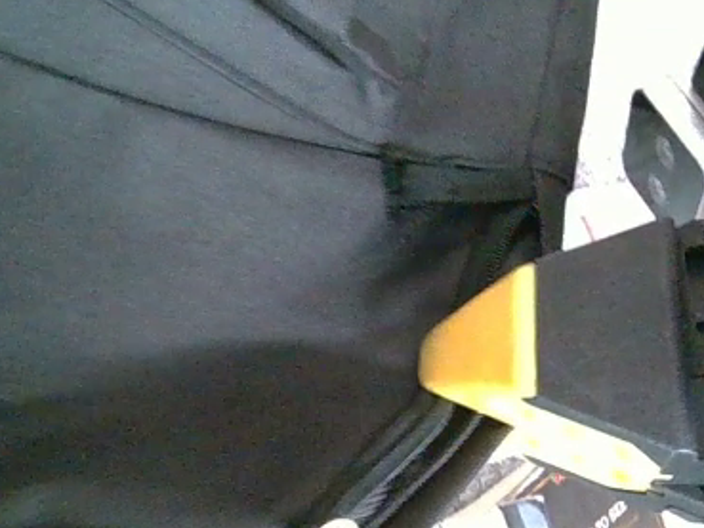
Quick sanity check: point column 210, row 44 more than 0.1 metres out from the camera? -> yes
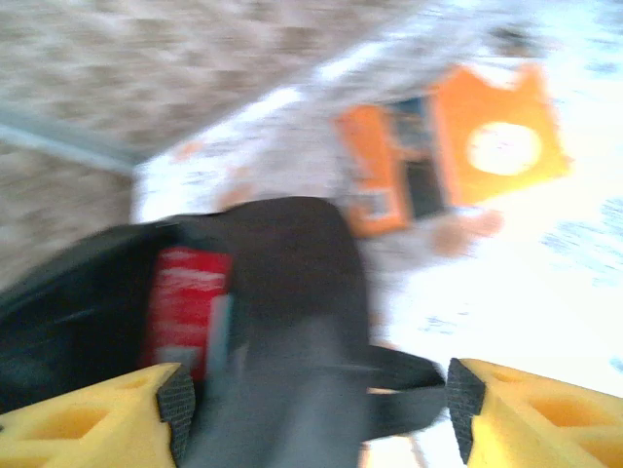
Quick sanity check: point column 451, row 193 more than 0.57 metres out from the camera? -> no
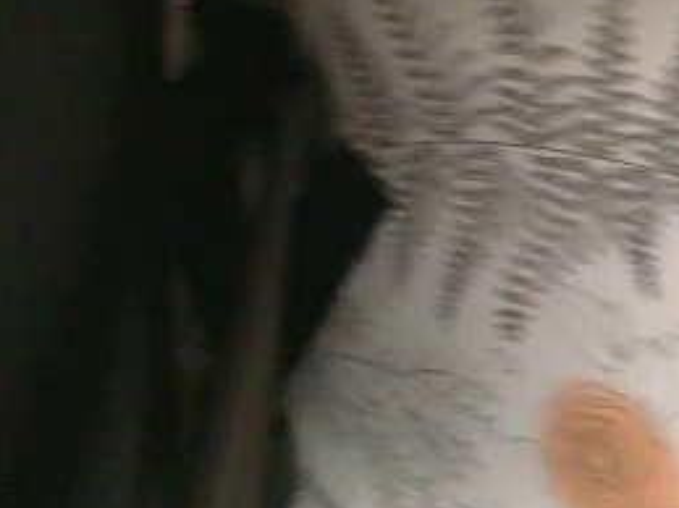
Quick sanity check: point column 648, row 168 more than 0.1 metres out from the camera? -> yes
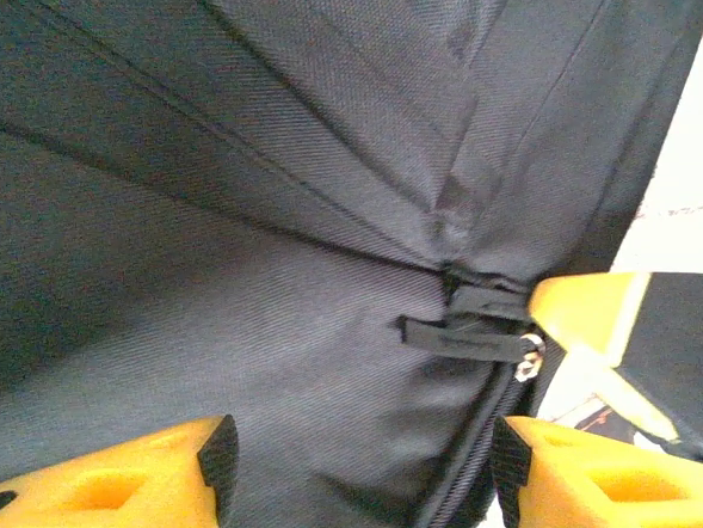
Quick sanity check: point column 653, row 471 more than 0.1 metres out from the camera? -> no
